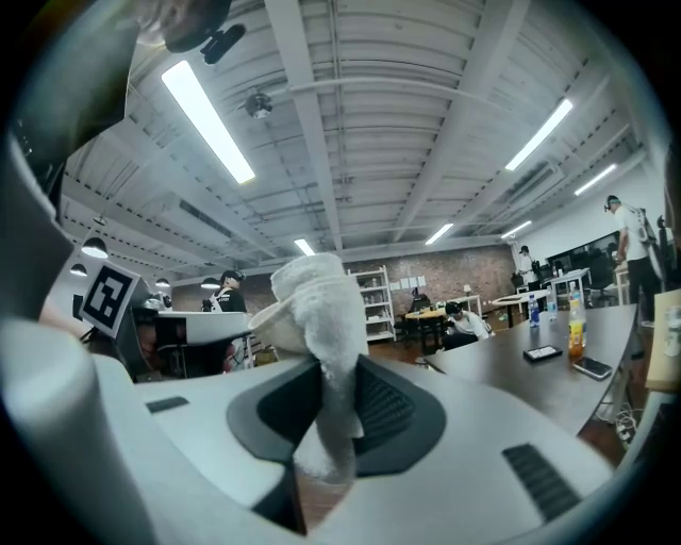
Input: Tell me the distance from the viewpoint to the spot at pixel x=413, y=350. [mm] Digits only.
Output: 2838
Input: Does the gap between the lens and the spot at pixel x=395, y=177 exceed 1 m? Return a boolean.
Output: true
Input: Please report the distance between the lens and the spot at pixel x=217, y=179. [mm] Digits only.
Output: 1800
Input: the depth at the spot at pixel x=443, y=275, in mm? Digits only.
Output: 4506
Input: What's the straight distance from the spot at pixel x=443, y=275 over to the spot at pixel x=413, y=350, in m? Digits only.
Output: 2.822
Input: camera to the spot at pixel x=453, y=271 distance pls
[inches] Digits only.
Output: 176.8
